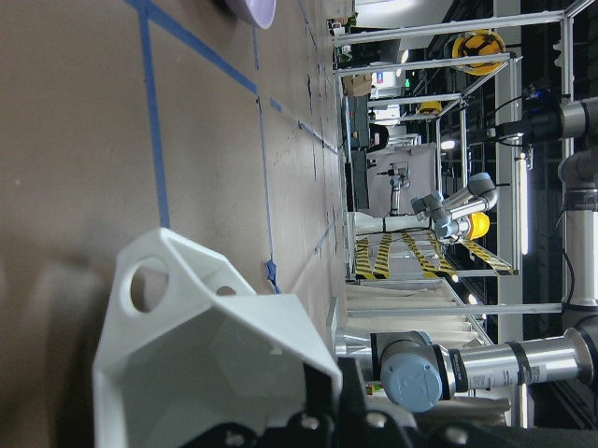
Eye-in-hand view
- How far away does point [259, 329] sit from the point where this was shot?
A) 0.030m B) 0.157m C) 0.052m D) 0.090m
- B
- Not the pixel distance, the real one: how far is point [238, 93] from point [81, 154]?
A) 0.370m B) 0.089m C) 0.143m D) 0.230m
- D
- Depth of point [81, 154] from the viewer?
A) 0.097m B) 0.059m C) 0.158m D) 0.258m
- C
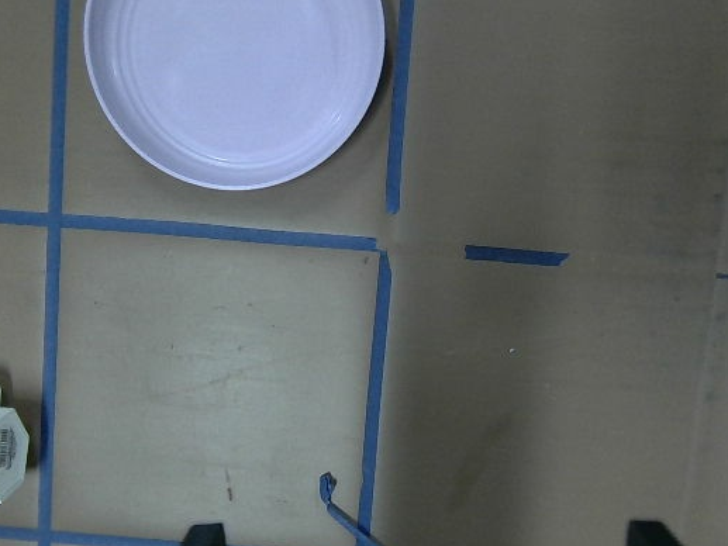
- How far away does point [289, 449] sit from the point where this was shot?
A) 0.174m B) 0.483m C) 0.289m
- B
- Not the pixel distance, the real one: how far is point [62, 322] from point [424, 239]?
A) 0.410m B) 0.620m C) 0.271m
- C
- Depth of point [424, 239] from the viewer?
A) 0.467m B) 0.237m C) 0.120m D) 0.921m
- A
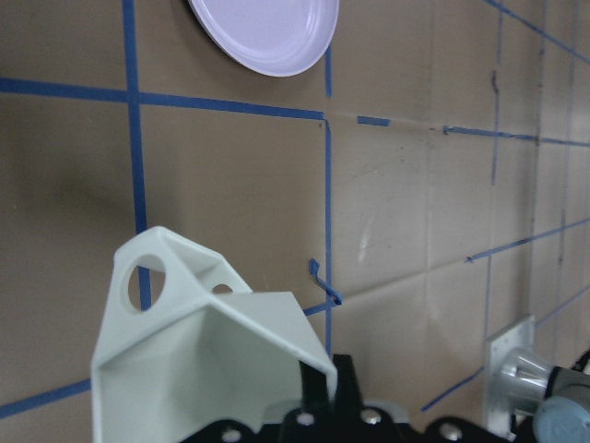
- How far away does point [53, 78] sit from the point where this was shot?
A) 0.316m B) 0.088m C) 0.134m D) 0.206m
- A
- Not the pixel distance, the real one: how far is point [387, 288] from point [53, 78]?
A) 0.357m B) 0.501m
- B
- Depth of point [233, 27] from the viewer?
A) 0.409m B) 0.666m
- A
